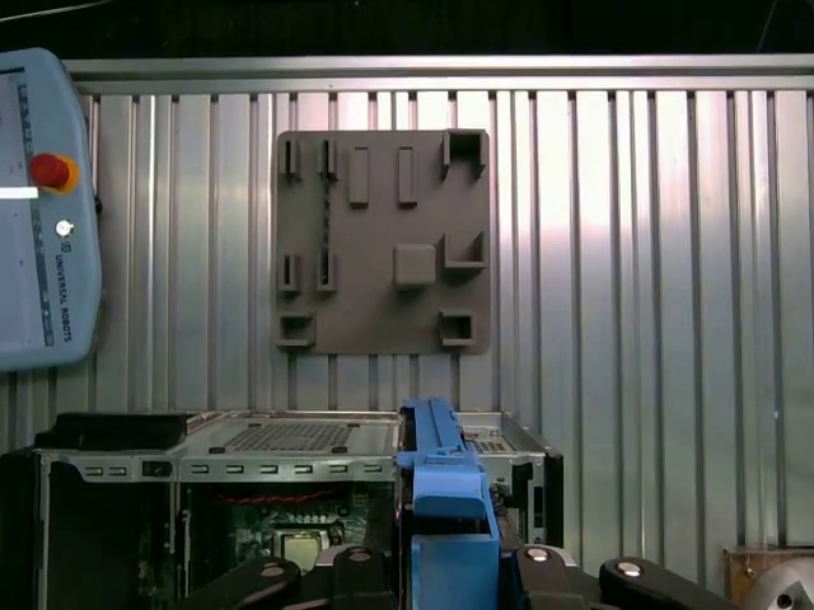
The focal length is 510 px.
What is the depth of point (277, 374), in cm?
48.8
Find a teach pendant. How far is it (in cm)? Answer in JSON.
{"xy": [45, 216], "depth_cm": 45.4}
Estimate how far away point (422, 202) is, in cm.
48.4
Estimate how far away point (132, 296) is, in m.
0.491
